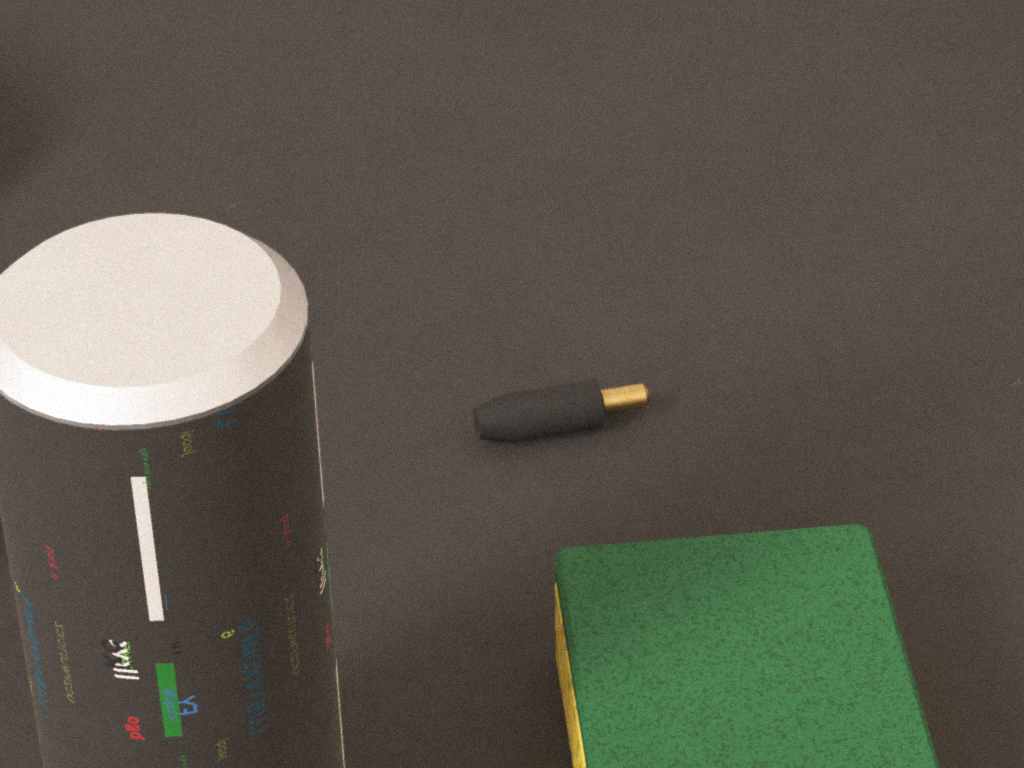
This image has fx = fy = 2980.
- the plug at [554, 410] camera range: 0.641 meters
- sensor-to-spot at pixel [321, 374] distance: 0.666 meters
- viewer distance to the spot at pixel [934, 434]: 0.646 meters
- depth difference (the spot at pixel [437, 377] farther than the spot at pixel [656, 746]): 0.130 meters
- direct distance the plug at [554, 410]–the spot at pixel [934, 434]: 0.083 meters
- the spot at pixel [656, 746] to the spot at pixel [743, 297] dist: 0.175 meters
